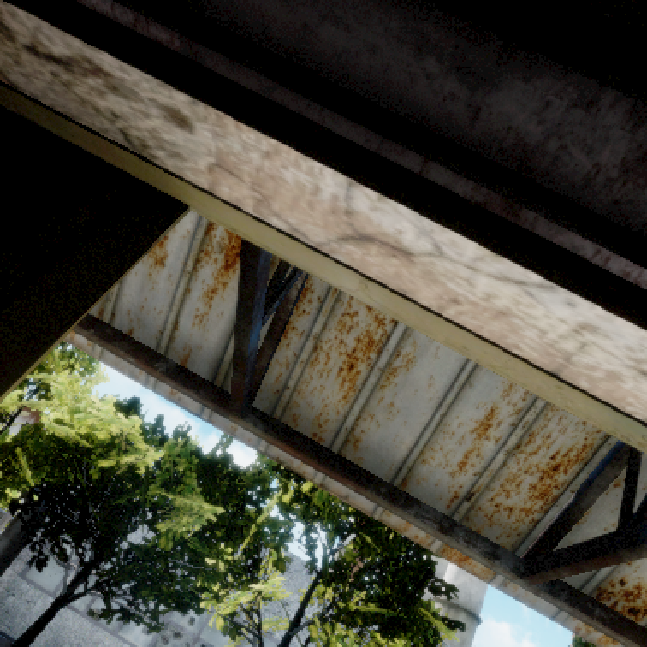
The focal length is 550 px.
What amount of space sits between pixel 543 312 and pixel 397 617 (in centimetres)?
1535

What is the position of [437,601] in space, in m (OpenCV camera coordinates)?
(6.94, 16.73, 33.28)

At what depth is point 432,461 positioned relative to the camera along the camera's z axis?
2429 mm

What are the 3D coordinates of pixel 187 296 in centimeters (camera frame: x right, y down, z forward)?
(-61, -13, 252)

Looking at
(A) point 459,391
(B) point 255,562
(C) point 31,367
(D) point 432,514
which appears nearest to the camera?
(C) point 31,367

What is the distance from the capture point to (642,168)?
74 cm

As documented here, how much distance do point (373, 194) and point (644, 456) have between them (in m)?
1.79

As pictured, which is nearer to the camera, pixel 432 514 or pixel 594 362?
pixel 594 362

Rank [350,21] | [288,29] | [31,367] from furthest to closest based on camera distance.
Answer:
[31,367]
[288,29]
[350,21]

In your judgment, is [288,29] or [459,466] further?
[459,466]

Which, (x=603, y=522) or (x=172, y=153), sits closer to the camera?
(x=172, y=153)

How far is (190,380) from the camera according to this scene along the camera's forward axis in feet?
8.44

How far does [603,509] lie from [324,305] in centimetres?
144

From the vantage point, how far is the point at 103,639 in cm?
1975

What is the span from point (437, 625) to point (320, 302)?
15307mm

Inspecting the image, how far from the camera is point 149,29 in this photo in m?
0.90

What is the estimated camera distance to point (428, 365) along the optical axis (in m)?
2.27

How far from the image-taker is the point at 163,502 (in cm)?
1436

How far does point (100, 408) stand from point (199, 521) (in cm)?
402

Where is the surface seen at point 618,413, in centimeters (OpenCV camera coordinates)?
(62, 19, 112)

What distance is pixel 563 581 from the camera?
7.99 ft

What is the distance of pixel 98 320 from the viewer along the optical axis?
2.65 metres

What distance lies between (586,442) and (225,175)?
1806 millimetres
